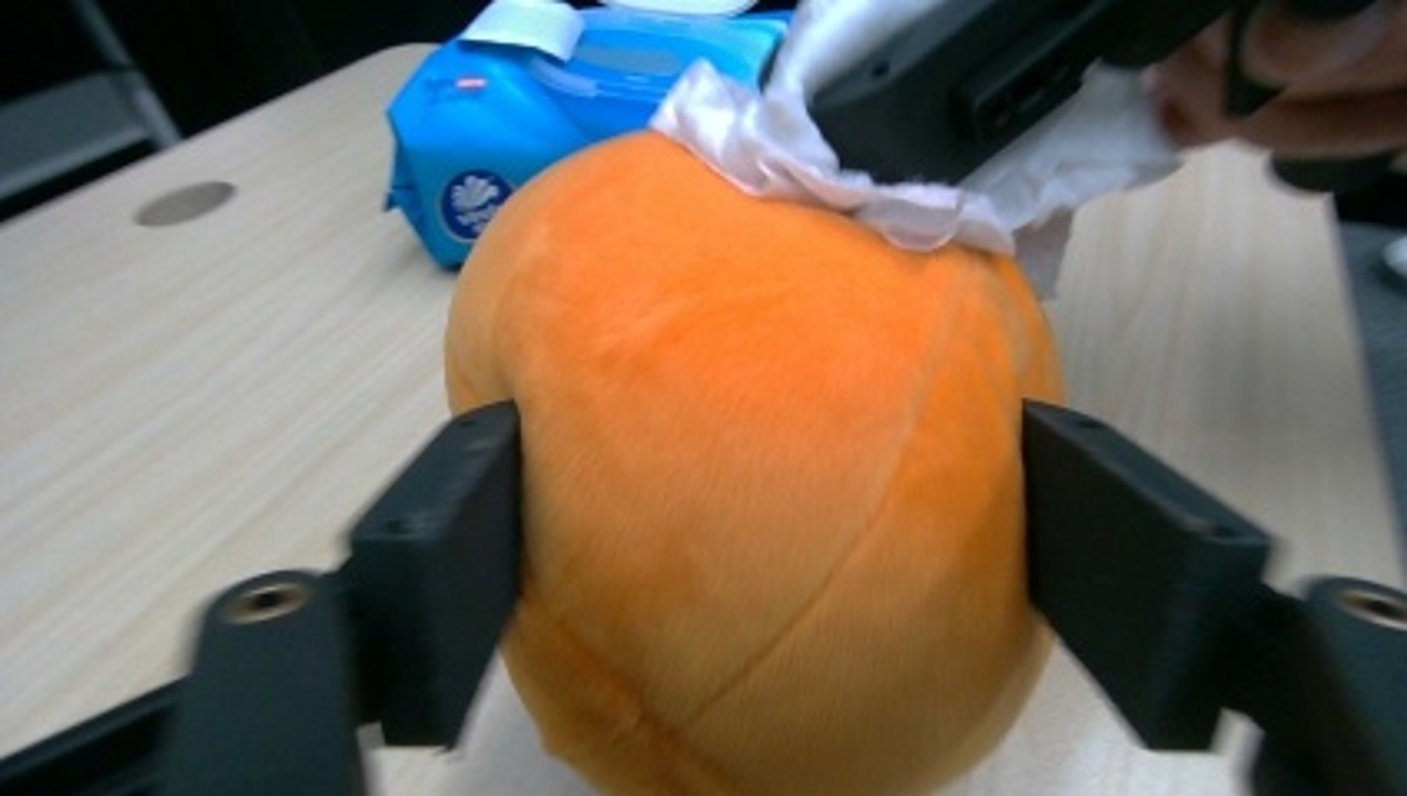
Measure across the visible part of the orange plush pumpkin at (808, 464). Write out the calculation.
Actual span ≈ 5.8 cm
Edge pixels: (525, 464), (1020, 464)
Span in pixels = 1020 - 525 = 495 px
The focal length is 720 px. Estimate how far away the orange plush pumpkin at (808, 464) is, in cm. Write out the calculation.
Depth = focal length * actual span / span in pixels = 720 * 5.8 / 495 = 8.4 cm
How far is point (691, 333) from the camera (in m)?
0.080
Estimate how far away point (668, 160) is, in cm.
11.1
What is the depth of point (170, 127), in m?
1.662
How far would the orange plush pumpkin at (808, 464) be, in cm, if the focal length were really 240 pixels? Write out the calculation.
Depth = focal length * actual span / span in pixels = 240 * 5.8 / 495 = 2.8 cm
